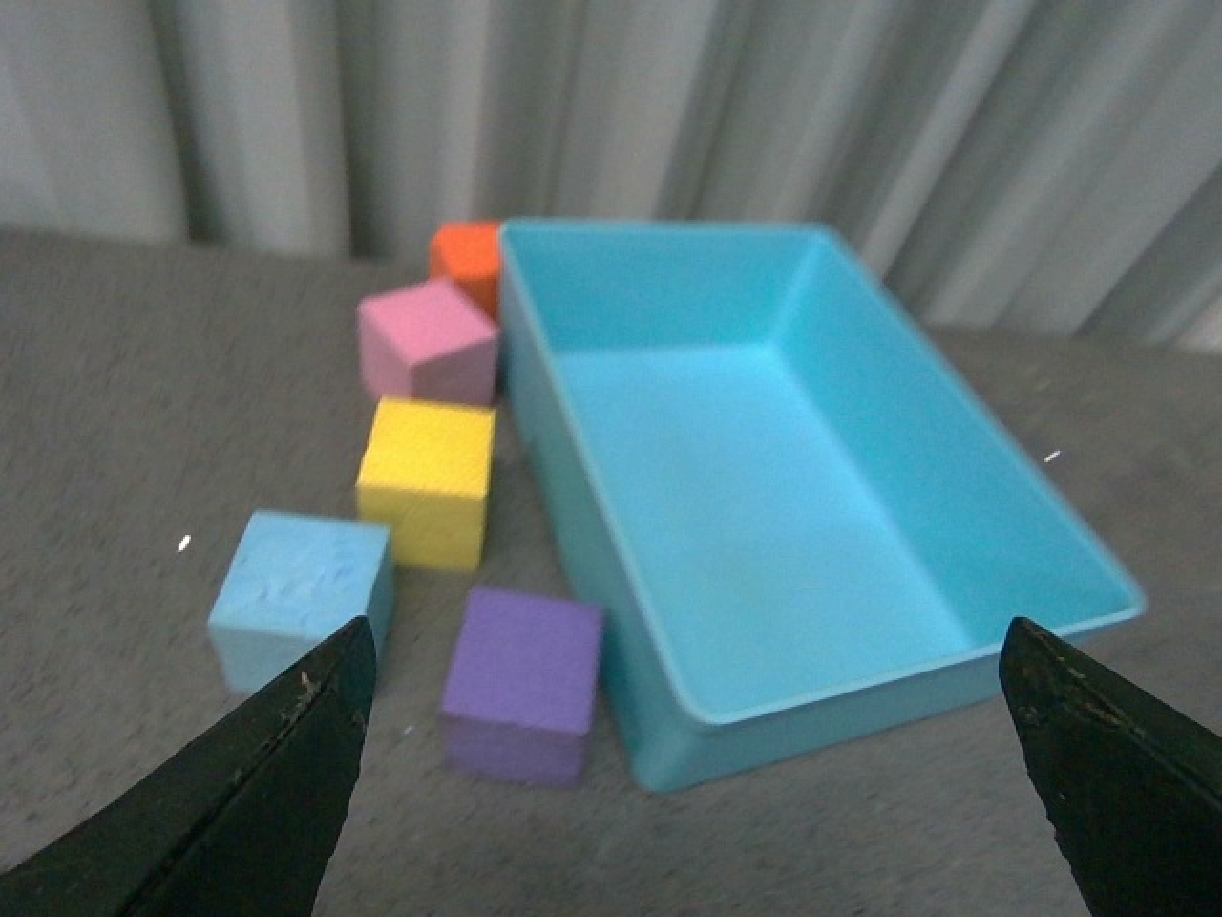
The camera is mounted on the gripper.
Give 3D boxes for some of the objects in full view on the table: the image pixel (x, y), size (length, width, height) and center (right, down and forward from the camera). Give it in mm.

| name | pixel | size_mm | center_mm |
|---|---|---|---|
| purple cube | [518, 703] | [58, 58, 64] | [-39, 102, 323] |

